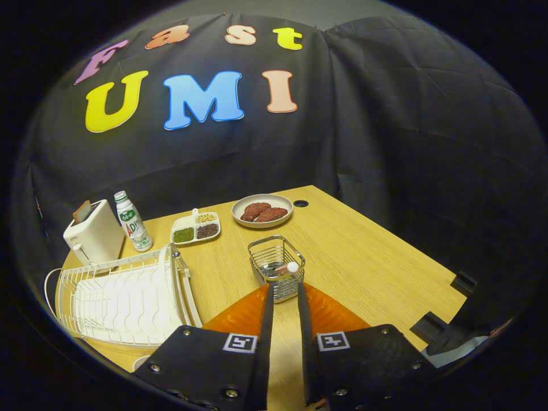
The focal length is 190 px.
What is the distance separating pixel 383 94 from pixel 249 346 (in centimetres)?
102.5

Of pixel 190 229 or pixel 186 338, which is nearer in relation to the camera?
pixel 186 338

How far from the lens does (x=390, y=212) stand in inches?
31.85

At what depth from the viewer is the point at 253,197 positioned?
665 millimetres

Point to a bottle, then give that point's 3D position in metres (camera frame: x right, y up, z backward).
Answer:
[133,222], at (-0.364, -0.046, -0.382)

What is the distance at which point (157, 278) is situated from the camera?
1.052 ft

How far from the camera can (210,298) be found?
0.980 feet

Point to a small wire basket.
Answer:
(276, 264)

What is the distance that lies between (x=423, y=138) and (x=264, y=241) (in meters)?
0.771

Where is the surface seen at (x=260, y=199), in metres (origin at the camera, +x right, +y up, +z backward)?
(-0.050, 0.025, -0.664)

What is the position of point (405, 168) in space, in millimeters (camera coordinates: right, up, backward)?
(580, 197, -669)

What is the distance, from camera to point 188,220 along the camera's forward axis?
0.559 meters

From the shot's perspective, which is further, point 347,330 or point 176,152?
point 176,152

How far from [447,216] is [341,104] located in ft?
2.739

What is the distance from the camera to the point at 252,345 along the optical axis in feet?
0.194

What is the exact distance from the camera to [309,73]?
78.7cm

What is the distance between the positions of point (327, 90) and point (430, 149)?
0.685 m

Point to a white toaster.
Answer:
[92, 234]

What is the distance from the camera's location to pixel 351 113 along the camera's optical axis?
32.10 inches

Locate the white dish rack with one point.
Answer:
(116, 297)

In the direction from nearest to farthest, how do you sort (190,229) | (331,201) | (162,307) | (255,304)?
(255,304) → (162,307) → (190,229) → (331,201)
